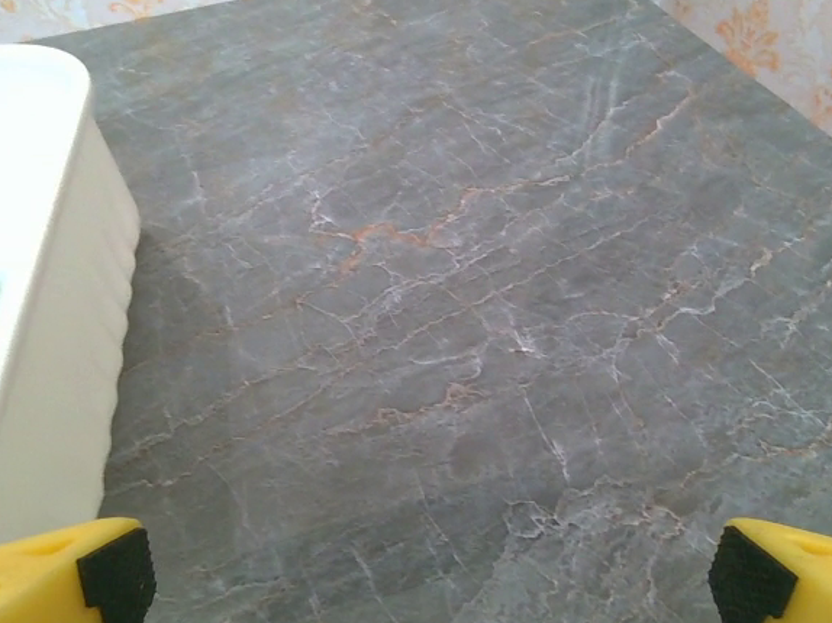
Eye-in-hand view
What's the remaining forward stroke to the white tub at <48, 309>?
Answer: 61 mm
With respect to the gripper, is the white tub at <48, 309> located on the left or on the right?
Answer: Left
